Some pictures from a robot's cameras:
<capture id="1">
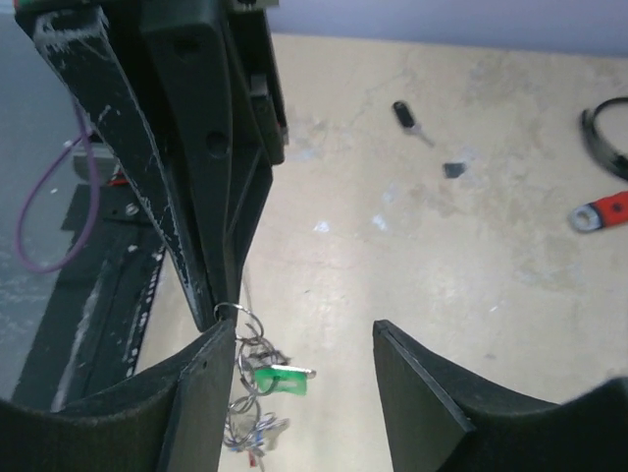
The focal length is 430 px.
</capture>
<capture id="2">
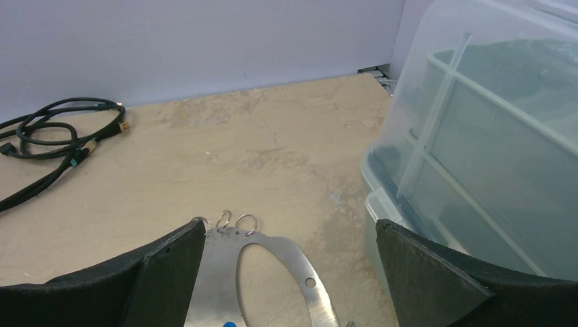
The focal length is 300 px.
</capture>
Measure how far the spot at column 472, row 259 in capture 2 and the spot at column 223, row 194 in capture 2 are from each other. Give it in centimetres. 27.1
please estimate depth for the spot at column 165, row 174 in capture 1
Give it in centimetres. 15.3
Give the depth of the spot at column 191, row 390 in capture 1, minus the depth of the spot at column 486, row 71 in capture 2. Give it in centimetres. -2.1
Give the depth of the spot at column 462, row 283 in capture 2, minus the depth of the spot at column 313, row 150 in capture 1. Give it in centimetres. -49.5
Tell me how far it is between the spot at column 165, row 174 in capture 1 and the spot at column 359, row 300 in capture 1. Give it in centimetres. 35.1
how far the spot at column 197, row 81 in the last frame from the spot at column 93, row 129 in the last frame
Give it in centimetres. 17.2
